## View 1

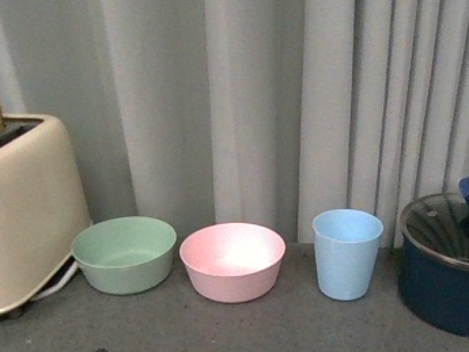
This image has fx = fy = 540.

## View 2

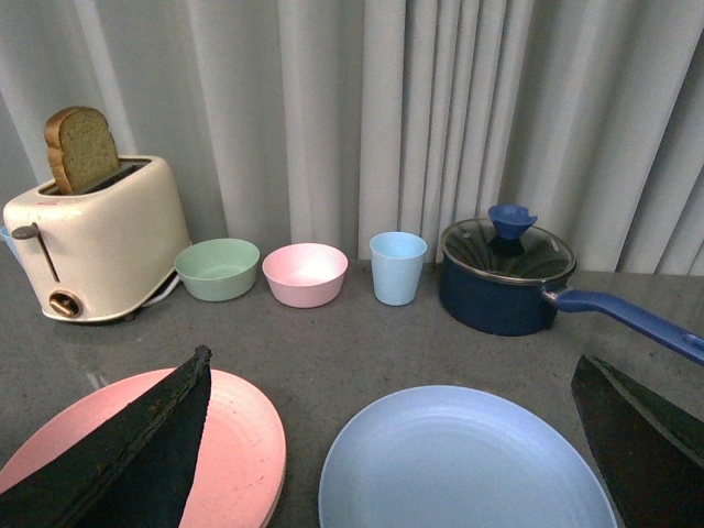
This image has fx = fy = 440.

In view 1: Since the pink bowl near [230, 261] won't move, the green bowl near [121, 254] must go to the right in the image to meet it.
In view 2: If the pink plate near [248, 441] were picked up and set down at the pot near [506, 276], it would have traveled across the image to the right.
